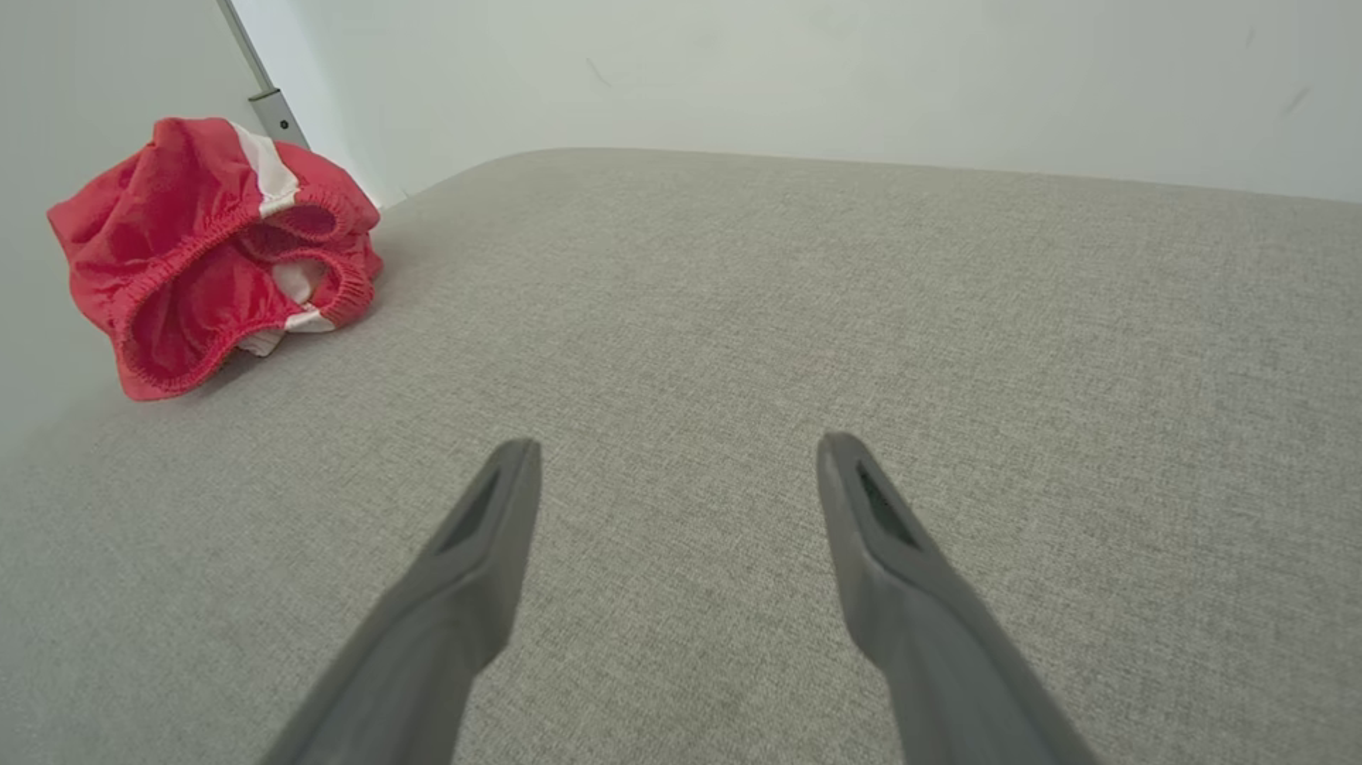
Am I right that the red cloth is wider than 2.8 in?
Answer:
Yes
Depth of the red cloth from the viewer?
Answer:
13.0 in
